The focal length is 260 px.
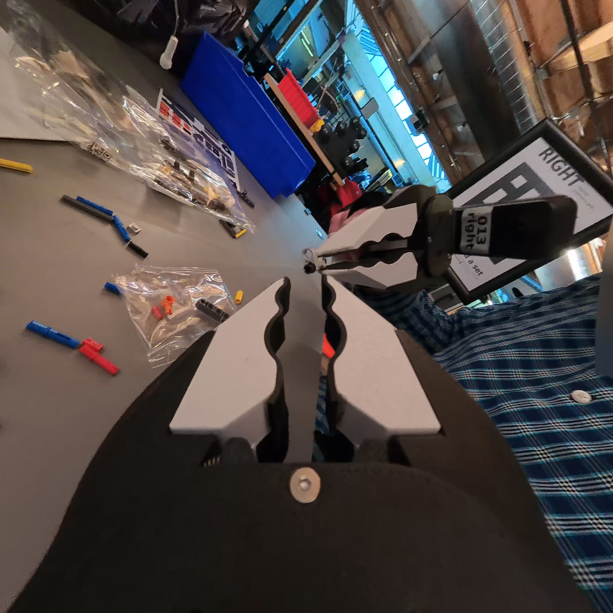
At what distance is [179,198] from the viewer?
0.940 feet

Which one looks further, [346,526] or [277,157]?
[277,157]

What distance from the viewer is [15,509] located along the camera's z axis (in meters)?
0.11

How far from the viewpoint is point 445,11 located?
297.9 centimetres

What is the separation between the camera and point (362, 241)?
18.0 centimetres

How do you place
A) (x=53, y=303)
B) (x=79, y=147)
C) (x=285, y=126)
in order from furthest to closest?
(x=285, y=126)
(x=79, y=147)
(x=53, y=303)

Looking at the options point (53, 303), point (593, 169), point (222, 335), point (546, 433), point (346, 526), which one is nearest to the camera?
point (346, 526)

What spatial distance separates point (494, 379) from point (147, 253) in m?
0.34

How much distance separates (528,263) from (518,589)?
2.143 ft

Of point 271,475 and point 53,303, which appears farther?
point 53,303

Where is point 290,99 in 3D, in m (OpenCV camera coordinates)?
(-0.099, -1.252, 1.552)

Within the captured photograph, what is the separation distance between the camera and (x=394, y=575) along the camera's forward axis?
39mm

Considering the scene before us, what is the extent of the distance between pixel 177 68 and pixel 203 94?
0.08 meters

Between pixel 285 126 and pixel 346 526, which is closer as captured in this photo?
pixel 346 526

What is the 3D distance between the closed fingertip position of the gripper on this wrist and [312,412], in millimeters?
202

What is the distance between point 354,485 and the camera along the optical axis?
49mm

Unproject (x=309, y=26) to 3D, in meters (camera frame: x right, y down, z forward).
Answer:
(0.057, -5.267, 4.829)

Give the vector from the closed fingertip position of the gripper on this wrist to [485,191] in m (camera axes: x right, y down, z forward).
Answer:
(0.389, -0.234, 0.407)

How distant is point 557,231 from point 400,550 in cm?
22.7

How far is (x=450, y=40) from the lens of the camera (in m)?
3.10

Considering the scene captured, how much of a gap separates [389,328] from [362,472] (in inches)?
2.12

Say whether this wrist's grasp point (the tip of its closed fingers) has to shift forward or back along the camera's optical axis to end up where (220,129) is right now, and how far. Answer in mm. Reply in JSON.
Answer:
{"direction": "forward", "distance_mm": 373}

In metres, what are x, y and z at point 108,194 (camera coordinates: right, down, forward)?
(-0.178, -0.101, 0.232)

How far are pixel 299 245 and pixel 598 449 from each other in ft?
1.66

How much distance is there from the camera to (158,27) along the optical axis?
0.42 meters

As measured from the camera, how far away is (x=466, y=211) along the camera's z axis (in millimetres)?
235

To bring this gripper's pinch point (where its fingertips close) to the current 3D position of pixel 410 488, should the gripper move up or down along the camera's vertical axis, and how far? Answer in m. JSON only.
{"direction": "down", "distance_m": 0.050}
